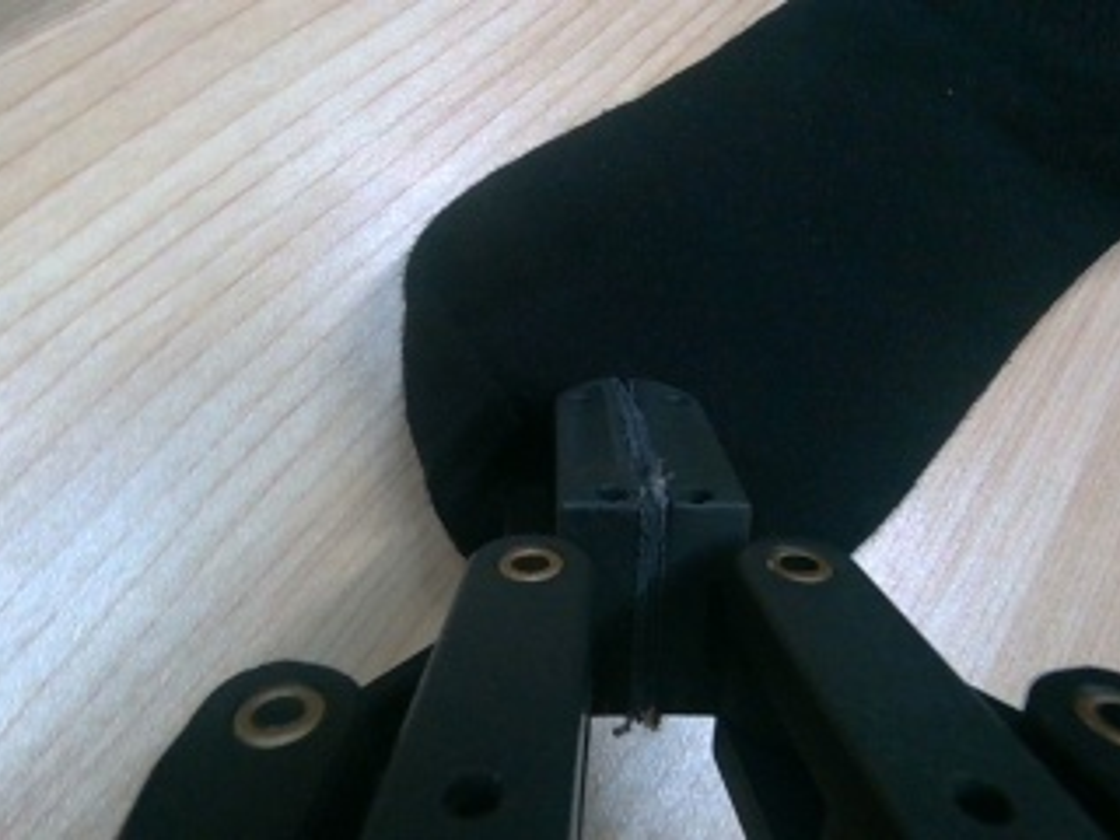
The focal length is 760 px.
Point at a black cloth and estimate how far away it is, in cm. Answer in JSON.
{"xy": [792, 239], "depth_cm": 13.7}
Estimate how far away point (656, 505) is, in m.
0.075
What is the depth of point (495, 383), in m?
0.099
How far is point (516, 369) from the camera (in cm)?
10.1
